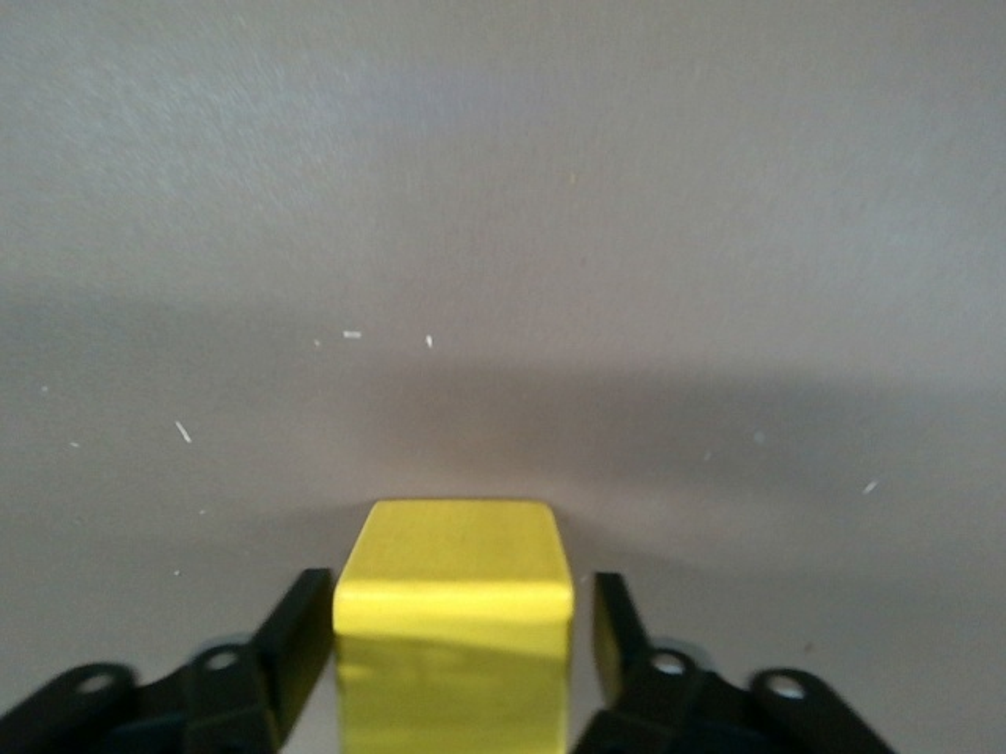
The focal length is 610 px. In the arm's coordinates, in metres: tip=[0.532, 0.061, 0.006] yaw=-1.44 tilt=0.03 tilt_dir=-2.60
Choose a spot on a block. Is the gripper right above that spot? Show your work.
Block: pixel (453, 621)
Going straight down, the gripper lands at: (466, 600)
Error right in the image ≈ 0.000 m
Error up in the image ≈ 0.016 m, after correcting for the viewing angle (in raw pixels, the point is below the landing spot)
Image right, in the arm's axes = (cos(yaw), sin(yaw)) = (cos(-1.44), sin(-1.44)) = (0.130, -0.991)
Image up, in the arm's axes = (-sin(yaw), cos(yaw)) = (0.991, 0.130)
Move = error right * image right + error up * image up = 0.000 * (0.130, -0.991) + 0.016 * (0.991, 0.130) = (0.016, 0.002) m
New position = tip + move = (0.532, 0.061) + (0.016, 0.002) = (0.548, 0.063) m
Length of the move = sqrt(0.016^2 + 0.002^2) = 0.016 m
Lined up (within 0.02 m)? 0.016 < 0.02, so yes
